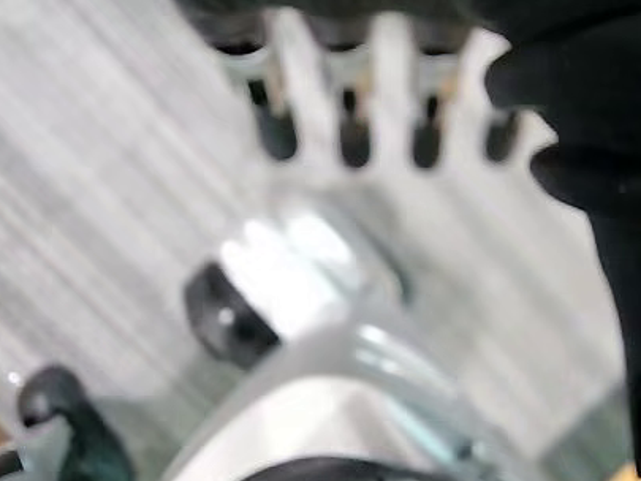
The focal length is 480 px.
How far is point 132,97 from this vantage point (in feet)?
1.89

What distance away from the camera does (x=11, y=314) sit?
0.58m

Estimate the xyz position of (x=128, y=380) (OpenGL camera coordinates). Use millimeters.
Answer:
(-223, -166, -586)

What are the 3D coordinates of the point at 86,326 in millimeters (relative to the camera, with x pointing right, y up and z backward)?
(-268, -101, -584)

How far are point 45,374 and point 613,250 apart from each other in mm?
626

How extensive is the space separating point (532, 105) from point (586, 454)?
671 millimetres

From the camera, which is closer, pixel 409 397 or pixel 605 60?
pixel 605 60

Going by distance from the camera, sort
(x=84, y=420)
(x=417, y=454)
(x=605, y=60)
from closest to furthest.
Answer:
(x=605, y=60) < (x=417, y=454) < (x=84, y=420)

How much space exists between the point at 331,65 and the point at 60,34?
1.724 feet

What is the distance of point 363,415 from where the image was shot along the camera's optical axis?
0.471 feet

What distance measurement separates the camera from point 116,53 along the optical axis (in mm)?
575

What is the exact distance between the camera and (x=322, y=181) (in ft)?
1.88

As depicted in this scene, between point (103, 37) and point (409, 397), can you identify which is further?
point (103, 37)

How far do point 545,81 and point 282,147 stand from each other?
12.9cm

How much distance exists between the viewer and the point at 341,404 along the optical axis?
5.87 inches

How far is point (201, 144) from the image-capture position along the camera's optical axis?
0.57 meters

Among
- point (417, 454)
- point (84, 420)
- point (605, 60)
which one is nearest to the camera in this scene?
point (605, 60)

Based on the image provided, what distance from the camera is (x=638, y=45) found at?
6.7 centimetres

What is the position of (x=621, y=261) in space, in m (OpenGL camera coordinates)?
(0.057, -0.004, -0.085)

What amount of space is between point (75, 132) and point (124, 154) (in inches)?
2.26

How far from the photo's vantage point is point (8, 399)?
1.903ft

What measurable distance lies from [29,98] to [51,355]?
0.952 ft
